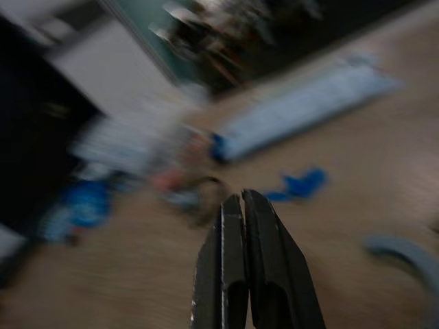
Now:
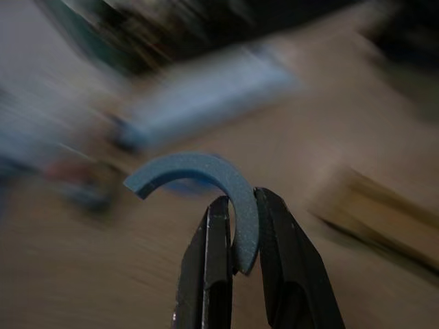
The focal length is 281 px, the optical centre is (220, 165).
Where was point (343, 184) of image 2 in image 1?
out of view
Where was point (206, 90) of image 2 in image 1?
[297, 101]
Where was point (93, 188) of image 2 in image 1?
[198, 198]
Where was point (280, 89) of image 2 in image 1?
[378, 93]
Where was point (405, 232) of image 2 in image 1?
out of view
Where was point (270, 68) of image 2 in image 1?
[364, 72]
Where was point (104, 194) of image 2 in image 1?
[207, 203]
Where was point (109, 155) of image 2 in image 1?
[208, 167]
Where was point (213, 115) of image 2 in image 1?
[306, 126]
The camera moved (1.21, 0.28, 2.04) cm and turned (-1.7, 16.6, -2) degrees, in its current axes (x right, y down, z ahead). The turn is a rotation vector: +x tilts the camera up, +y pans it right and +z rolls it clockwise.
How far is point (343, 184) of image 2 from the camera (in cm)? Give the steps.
Match in image 1: out of view, so can't triangulate
Depth: about 18.8 cm
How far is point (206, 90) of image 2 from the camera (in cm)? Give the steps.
Match in image 1: (297, 101)
Lens distortion: small
Corrected for the turn = (297, 101) rotated by (1.7, -16.6, 2) degrees = (216, 96)
Shift in x = 216 - 206 = 10 px
Pixels from centre = 216 - 220 = -4 px
Depth = (focal length * move right - pixels from centre * move ahead) / shift = (281 * 1.21 - (-4) * 2.04) / 10 = (340.01 - (-8.16)) / 10 = 348.17 / 10 = 34.8 cm
